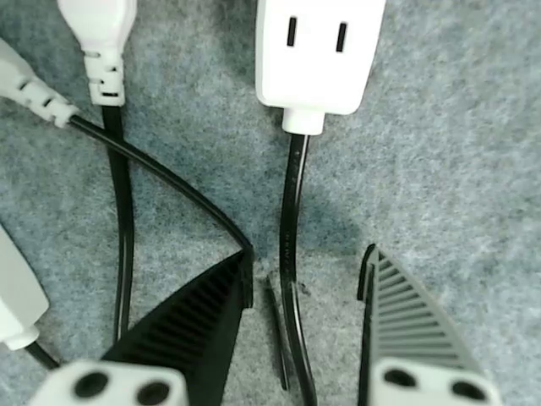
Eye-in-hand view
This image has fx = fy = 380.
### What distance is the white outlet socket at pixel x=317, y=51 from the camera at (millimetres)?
About 95 mm

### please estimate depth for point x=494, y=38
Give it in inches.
About 4.2 in

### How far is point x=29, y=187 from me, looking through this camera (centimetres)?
About 13.4 cm

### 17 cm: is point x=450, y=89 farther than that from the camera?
No

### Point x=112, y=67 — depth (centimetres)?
About 11.2 cm

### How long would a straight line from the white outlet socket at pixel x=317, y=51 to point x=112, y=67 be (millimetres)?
About 60 mm

